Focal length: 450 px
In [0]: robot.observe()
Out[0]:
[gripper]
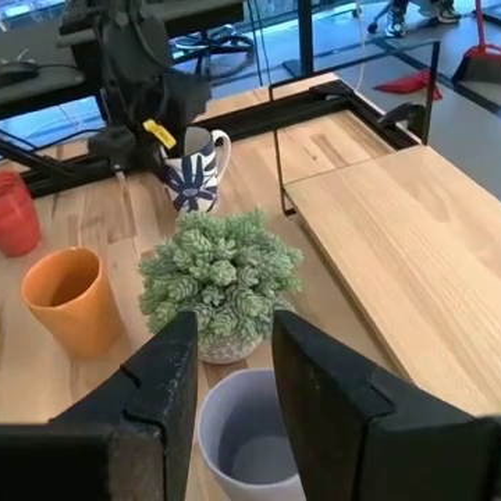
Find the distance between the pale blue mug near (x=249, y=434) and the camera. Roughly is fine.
36 cm
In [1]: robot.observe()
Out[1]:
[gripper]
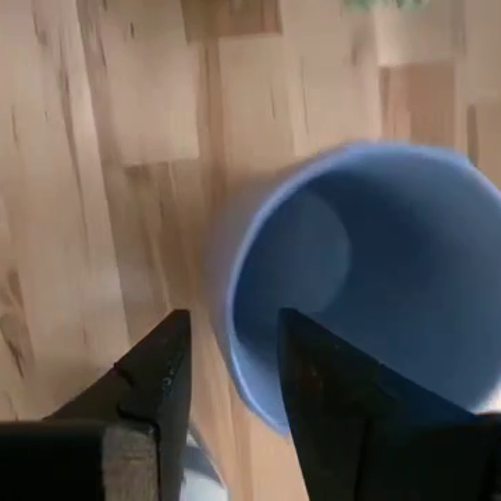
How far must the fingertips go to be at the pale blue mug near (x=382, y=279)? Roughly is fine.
10 cm
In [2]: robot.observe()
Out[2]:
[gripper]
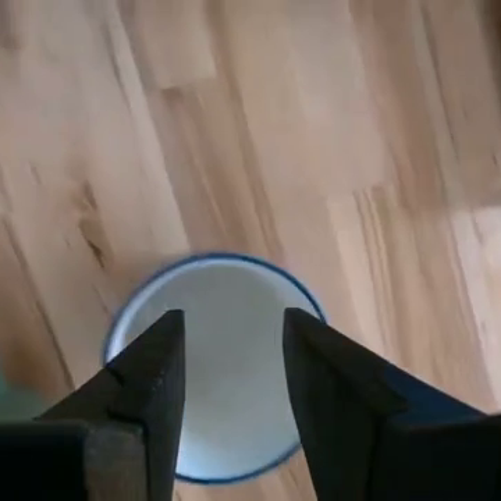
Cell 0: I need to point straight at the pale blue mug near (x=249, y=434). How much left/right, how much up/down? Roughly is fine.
right 3 cm, then down 21 cm
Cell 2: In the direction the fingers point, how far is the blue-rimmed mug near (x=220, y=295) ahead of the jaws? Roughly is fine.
5 cm
